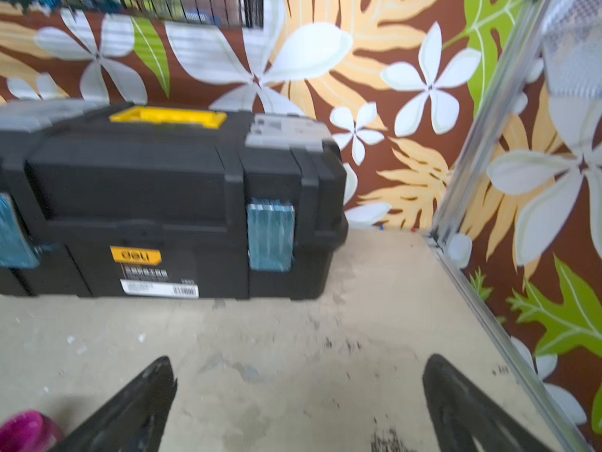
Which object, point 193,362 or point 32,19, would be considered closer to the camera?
point 193,362

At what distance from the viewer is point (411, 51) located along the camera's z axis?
375 mm

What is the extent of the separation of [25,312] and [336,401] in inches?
14.08

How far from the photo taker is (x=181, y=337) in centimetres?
27.9

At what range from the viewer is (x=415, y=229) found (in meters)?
0.536

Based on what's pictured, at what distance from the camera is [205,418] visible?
22.2cm

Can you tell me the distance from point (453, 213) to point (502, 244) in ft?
0.354

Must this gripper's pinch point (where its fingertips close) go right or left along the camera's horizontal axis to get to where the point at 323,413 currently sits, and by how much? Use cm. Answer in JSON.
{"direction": "right", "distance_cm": 2.1}

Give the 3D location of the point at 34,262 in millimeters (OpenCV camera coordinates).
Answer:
(-265, 34, 247)

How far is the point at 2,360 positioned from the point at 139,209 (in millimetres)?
194

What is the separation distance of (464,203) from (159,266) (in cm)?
50.9

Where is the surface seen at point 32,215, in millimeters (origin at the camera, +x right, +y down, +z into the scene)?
(-246, -9, 227)

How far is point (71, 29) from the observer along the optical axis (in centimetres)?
35.1

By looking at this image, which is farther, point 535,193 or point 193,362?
point 535,193

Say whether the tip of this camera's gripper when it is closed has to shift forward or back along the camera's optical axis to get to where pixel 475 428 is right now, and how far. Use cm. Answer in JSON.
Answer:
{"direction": "back", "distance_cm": 2.6}

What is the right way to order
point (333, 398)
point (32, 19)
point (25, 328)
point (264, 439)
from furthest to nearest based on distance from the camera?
point (32, 19), point (25, 328), point (333, 398), point (264, 439)

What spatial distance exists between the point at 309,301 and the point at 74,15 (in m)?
0.487

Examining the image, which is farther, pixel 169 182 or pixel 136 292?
pixel 136 292

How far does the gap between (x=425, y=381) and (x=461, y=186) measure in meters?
0.457

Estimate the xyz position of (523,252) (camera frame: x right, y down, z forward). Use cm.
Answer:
(31.4, 3.4, 36.2)

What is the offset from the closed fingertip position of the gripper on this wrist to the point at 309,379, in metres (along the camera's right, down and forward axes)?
(0.010, 0.094, 0.162)

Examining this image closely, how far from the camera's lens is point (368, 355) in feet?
0.927

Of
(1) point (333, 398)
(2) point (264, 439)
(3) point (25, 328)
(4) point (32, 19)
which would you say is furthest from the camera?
(4) point (32, 19)

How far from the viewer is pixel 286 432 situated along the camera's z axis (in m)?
0.220

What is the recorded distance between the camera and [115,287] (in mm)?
292

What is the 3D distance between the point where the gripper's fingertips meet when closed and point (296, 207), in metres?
0.167

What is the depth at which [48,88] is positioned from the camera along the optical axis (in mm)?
388
